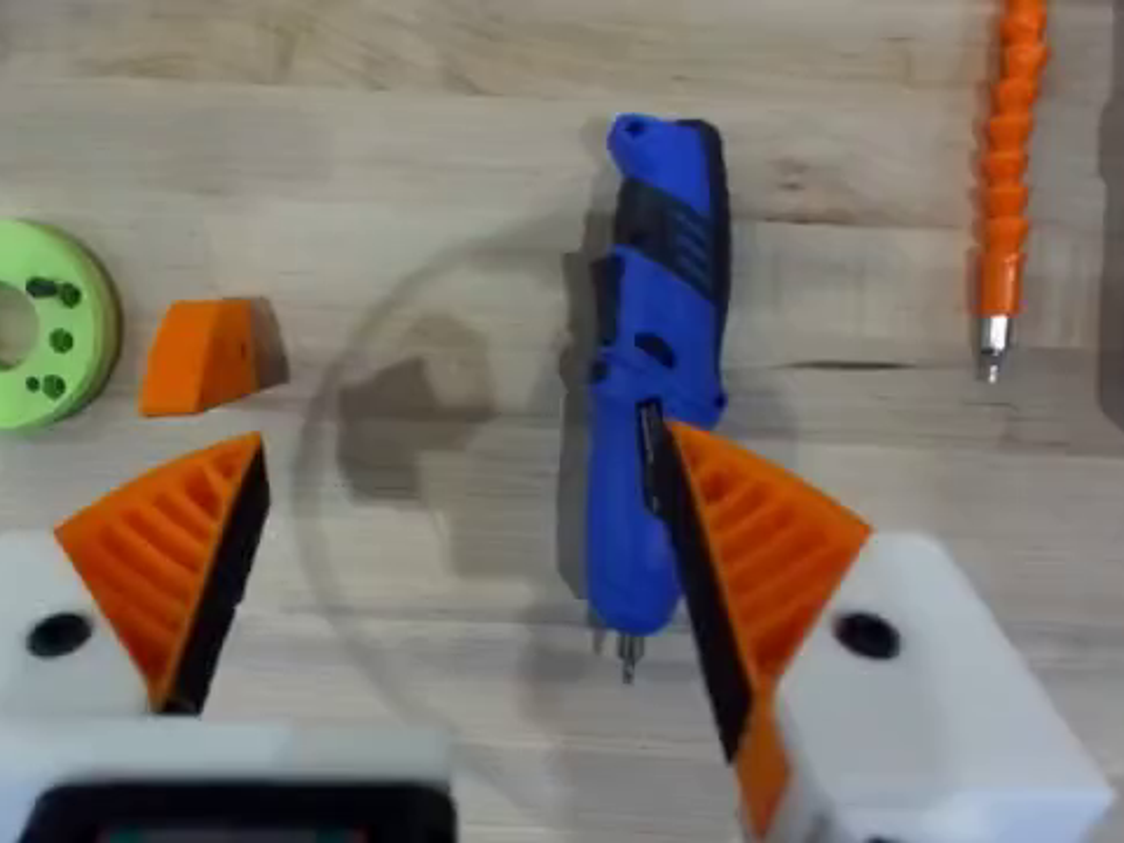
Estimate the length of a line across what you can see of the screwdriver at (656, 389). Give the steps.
True span: about 20.3 cm
Edge pixels: (646, 638), (668, 121)
Apparent span = sqrt((668 - 646)^2 + (638 - 121)^2) = 517 px
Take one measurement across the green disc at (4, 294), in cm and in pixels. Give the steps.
True span: about 8.6 cm
Edge pixels: (4, 221), (4, 429)
Apparent span = 429 - 221 = 208 px
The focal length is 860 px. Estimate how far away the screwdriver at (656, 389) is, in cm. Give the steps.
Depth = focal length * true span / apparent span = 860 * 20.3 / 517 = 33.8 cm
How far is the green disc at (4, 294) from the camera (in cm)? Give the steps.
Depth = focal length * true span / apparent span = 860 * 8.6 / 208 = 35.6 cm
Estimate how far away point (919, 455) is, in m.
0.372
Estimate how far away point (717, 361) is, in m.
0.337
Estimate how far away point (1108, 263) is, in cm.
36.3
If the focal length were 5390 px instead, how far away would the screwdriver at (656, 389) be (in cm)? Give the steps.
Depth = focal length * true span / apparent span = 5390 * 20.3 / 517 = 211.6 cm
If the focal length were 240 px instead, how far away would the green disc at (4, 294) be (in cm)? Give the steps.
Depth = focal length * true span / apparent span = 240 * 8.6 / 208 = 9.9 cm
